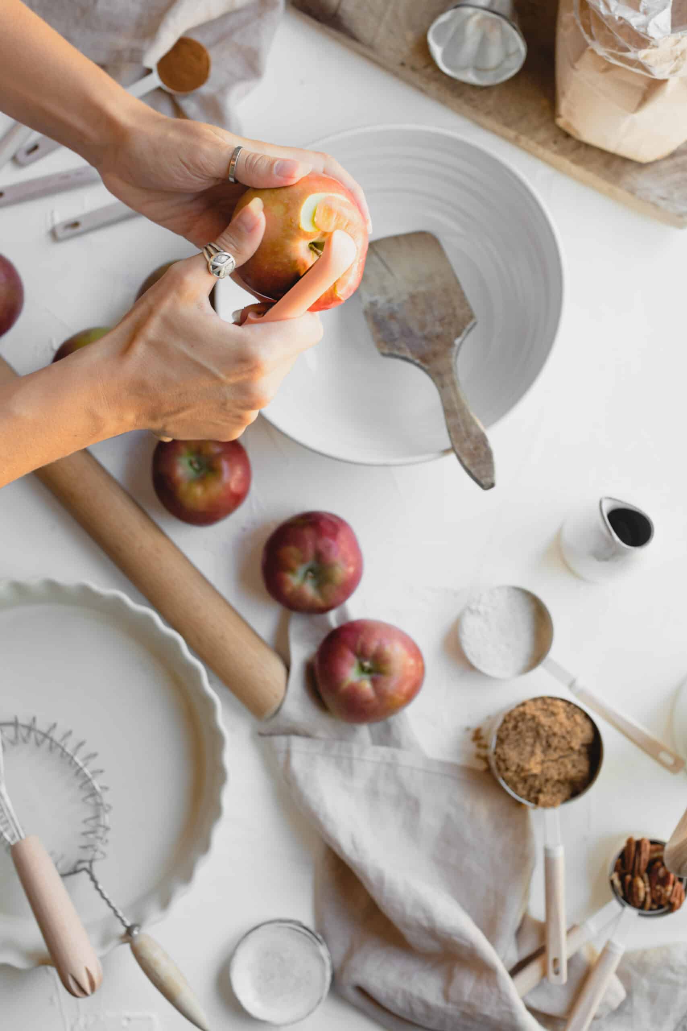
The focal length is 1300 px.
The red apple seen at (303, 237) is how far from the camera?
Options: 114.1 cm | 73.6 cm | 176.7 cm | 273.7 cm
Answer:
73.6 cm
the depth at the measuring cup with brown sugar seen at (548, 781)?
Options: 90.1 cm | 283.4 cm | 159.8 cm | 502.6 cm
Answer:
90.1 cm
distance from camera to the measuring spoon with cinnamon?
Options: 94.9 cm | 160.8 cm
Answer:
94.9 cm
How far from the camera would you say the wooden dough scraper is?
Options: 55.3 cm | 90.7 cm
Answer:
90.7 cm
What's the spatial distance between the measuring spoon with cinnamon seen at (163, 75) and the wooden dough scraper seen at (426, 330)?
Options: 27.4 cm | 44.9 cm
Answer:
27.4 cm
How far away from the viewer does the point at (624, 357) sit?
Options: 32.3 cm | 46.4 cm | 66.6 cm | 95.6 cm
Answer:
95.6 cm
